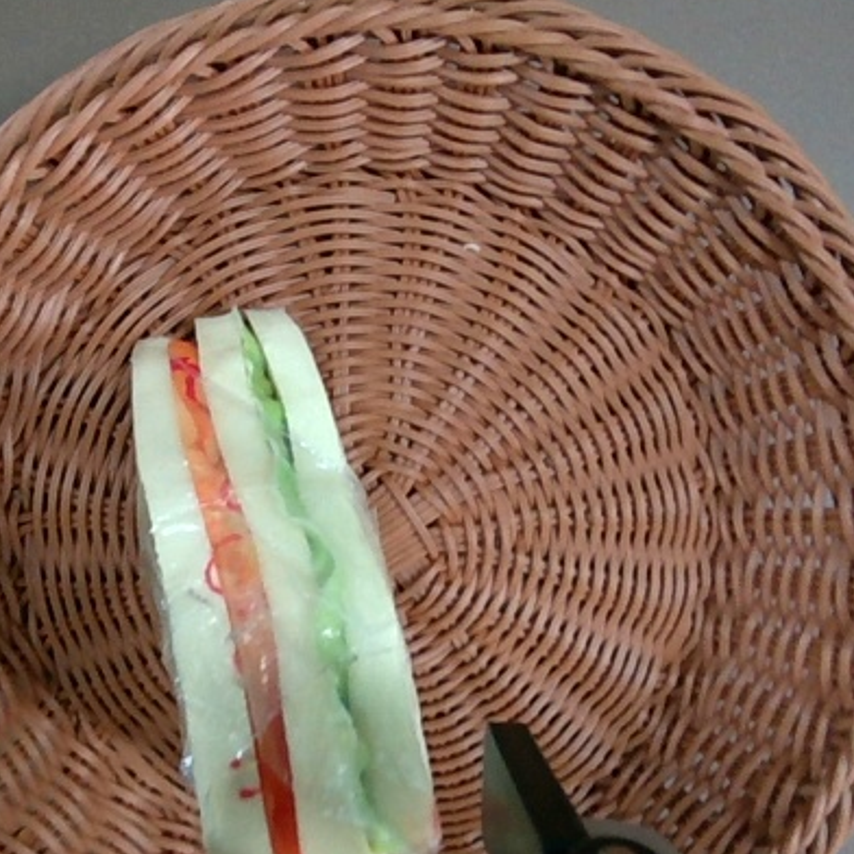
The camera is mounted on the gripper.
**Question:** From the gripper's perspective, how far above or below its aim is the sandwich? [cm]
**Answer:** 1.5 up

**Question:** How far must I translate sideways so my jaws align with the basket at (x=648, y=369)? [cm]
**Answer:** 11.6 to the right

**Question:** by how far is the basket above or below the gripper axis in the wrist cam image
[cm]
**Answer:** 6.6 up

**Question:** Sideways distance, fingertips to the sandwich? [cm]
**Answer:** 0.7 to the right

